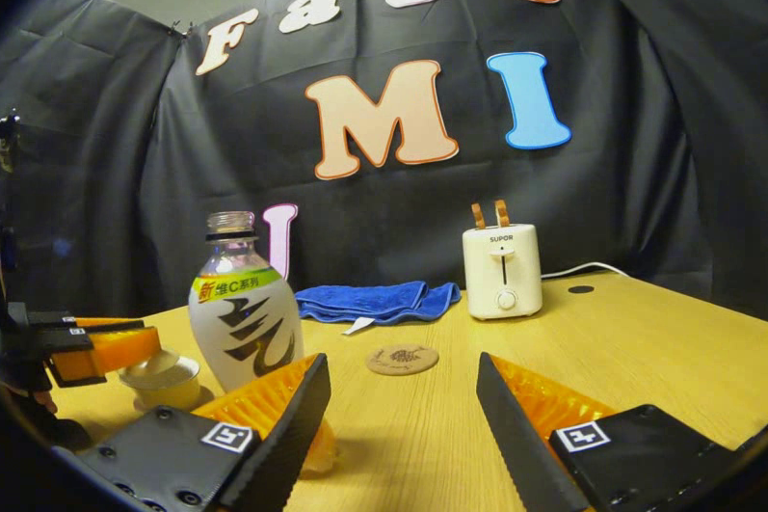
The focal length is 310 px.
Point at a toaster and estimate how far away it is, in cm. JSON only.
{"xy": [502, 272], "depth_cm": 46.8}
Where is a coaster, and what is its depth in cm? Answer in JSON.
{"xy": [402, 359], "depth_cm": 37.8}
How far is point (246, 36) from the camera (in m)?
0.821
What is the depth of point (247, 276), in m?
0.138
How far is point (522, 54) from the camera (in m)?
0.657
